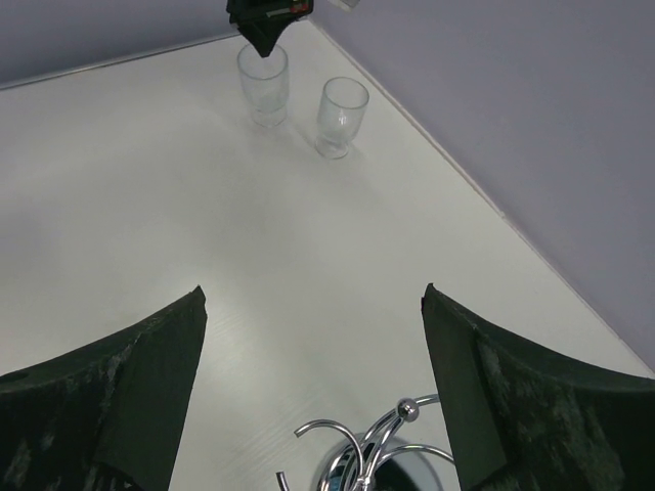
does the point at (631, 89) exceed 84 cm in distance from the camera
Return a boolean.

false

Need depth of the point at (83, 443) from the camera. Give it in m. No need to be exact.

0.08

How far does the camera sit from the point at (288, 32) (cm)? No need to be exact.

81

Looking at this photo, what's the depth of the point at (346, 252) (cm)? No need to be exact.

58

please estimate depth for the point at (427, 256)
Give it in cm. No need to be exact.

60

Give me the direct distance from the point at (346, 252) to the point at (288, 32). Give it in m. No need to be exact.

0.51

